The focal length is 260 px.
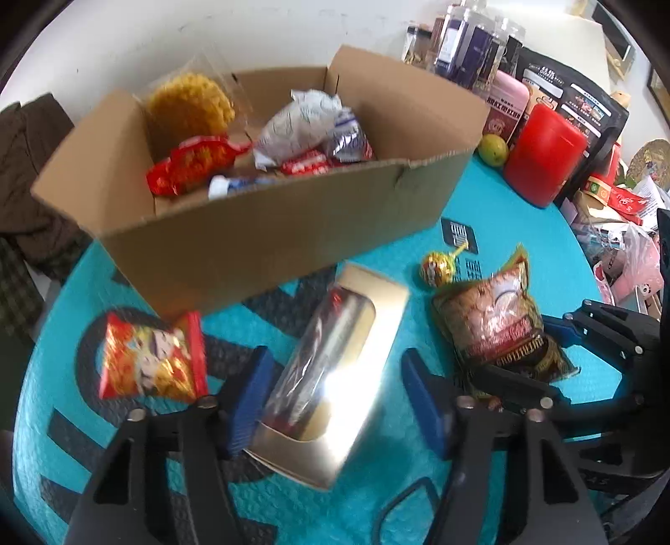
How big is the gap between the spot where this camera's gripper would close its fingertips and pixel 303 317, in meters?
0.034

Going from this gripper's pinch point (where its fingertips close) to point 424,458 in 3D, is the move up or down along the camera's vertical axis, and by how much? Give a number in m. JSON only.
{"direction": "down", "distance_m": 0.066}

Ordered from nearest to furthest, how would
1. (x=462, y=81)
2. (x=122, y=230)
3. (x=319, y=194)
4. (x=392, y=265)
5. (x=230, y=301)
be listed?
(x=122, y=230) → (x=319, y=194) → (x=230, y=301) → (x=392, y=265) → (x=462, y=81)

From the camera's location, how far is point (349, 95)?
0.242 m

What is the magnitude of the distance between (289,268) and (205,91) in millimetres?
177

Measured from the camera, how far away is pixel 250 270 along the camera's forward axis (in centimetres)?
13.2

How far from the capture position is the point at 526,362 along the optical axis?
10.4 centimetres

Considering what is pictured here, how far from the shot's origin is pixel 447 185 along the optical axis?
166mm

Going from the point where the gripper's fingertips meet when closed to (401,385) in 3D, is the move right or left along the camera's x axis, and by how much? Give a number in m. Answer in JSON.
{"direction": "right", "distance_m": 0.040}

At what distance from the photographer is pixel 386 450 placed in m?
0.119

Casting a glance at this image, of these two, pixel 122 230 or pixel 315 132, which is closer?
pixel 122 230

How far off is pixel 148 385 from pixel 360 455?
11.9cm

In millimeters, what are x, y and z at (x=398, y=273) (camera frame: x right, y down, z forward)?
(48, -7, 185)

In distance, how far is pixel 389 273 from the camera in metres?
0.183

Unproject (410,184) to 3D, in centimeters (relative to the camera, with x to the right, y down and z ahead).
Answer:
(4.4, -5.6, 13.4)

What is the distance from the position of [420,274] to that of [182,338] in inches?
6.30

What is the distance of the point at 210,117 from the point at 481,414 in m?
0.275

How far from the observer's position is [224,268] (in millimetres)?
119

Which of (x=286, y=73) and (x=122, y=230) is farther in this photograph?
(x=286, y=73)

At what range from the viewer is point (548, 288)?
20.7cm

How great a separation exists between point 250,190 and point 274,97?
0.259 metres

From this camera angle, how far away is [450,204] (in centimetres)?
24.6

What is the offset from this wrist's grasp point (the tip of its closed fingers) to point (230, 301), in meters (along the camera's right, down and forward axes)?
(-0.063, -0.024, 0.018)

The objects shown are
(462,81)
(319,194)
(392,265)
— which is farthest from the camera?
(462,81)

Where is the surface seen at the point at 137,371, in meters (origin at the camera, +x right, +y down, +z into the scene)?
(-0.101, 0.045, 0.098)

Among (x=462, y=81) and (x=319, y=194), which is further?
(x=462, y=81)

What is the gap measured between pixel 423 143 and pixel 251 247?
0.177 metres
